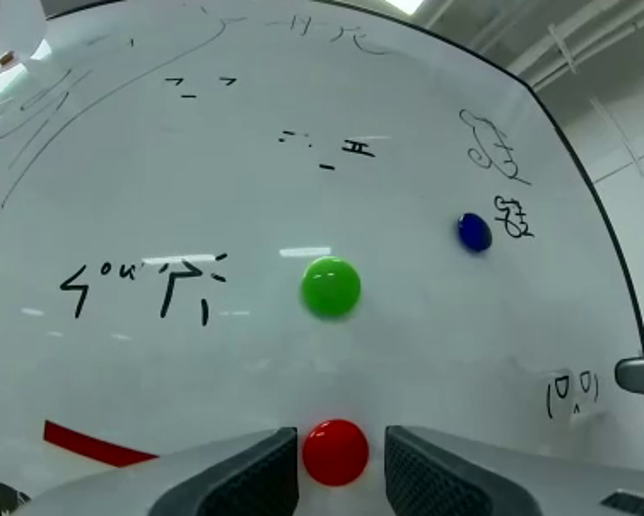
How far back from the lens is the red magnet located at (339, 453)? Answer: roughly 9.3 cm
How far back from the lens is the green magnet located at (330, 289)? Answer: roughly 12.3 cm
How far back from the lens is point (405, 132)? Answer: roughly 20.8 cm
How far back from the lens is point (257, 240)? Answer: roughly 13.6 cm
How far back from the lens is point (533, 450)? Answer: roughly 10.9 cm
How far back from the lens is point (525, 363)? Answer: roughly 13.6 cm
